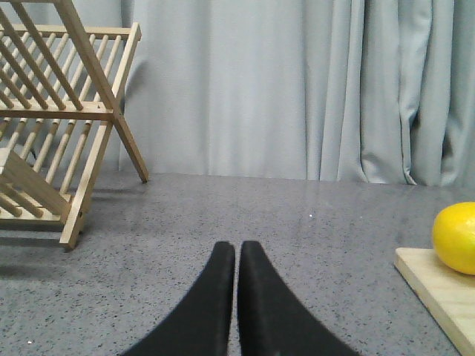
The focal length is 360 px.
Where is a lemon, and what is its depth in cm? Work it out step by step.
Position in the image: (456, 238)
Opposite edges: (453, 205), (453, 269)
Size in the image = 269 − 205 = 64 px
True size ≈ 5.7 cm
Depth = focal length × true size / size in the image = 360 × 5.7 / 64 = 32.1 cm
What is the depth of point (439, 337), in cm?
27.8
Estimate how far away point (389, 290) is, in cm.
34.0
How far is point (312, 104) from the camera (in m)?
0.70
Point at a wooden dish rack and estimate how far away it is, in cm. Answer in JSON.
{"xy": [55, 119], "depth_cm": 50.5}
